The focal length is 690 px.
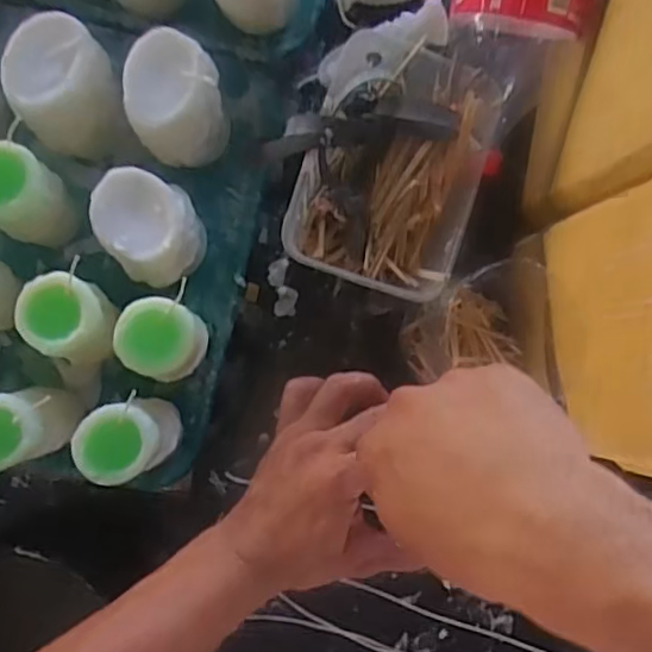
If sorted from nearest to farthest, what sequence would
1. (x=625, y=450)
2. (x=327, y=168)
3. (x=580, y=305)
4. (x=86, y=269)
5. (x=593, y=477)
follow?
(x=593, y=477) < (x=625, y=450) < (x=580, y=305) < (x=327, y=168) < (x=86, y=269)

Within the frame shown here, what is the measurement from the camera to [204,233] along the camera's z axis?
0.560 m

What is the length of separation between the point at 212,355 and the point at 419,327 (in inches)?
6.48

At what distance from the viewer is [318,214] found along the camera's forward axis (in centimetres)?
49.1

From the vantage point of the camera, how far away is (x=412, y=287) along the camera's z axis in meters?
0.476

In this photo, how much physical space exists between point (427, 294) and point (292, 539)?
182 millimetres

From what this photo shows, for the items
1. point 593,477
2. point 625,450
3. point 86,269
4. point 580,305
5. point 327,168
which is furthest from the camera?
point 86,269

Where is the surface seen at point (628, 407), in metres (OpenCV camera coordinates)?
(0.170, 0.046, 0.388)

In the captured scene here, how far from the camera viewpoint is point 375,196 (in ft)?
1.561

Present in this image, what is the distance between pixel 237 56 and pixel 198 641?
1.416ft

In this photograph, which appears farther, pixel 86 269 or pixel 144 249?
pixel 86 269

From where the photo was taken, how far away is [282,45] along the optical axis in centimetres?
56.5

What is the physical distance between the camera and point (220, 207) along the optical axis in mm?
569

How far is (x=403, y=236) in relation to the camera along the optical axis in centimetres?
48.6

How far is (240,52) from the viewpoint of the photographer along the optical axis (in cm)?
56.0

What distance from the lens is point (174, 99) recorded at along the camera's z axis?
46.7 centimetres

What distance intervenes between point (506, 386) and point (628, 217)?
0.557 ft

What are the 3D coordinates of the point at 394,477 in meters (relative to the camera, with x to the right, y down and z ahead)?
(0.029, 0.065, 0.297)

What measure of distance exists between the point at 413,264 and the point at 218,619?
0.262m

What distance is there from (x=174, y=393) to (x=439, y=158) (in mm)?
276

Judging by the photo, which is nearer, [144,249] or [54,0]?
[144,249]

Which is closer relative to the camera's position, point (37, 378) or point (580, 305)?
point (580, 305)

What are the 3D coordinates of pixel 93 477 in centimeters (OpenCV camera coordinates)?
(-14.6, 9.5, 43.4)
